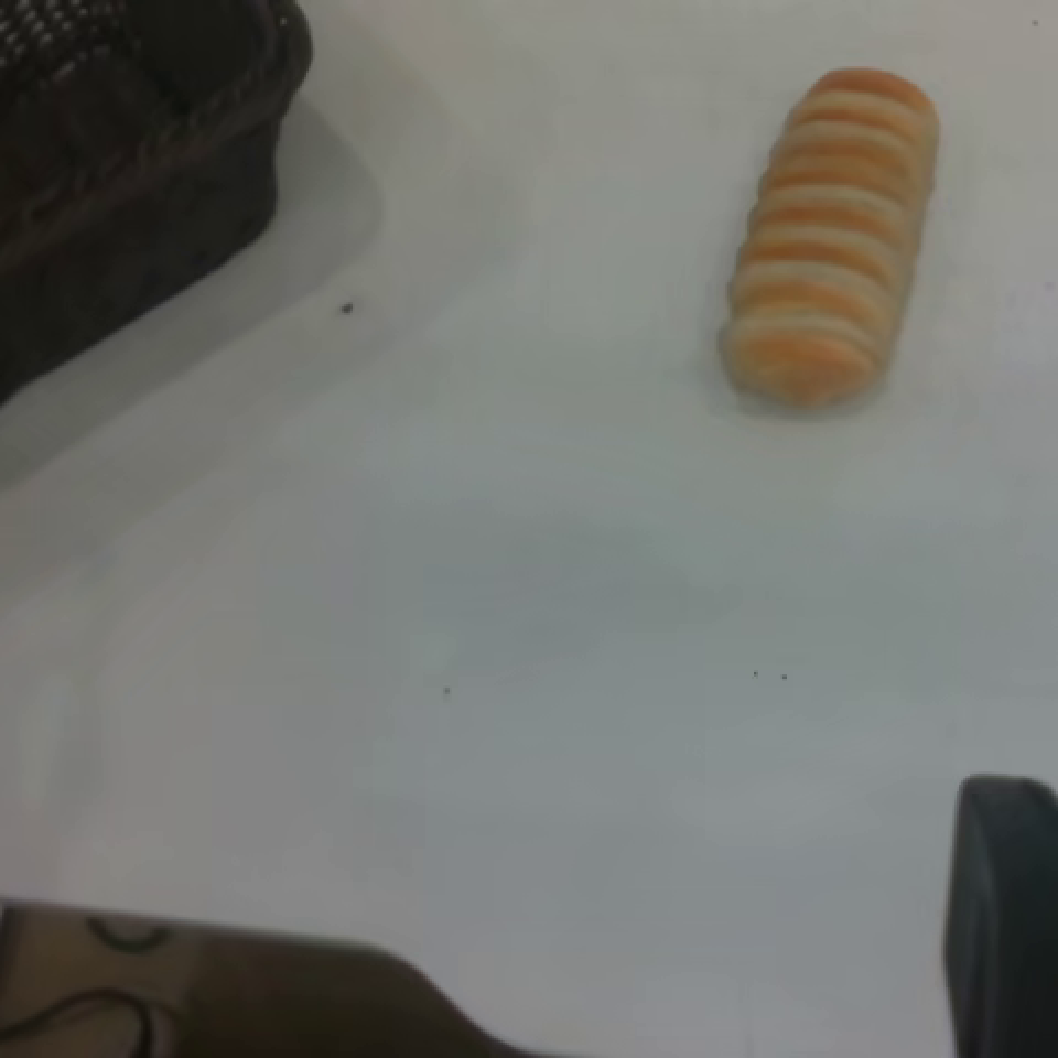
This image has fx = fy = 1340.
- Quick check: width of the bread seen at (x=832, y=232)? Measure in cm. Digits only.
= 6.2
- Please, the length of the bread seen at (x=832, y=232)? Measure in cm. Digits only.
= 13.4
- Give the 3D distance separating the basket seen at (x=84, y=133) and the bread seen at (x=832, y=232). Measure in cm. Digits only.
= 29.2
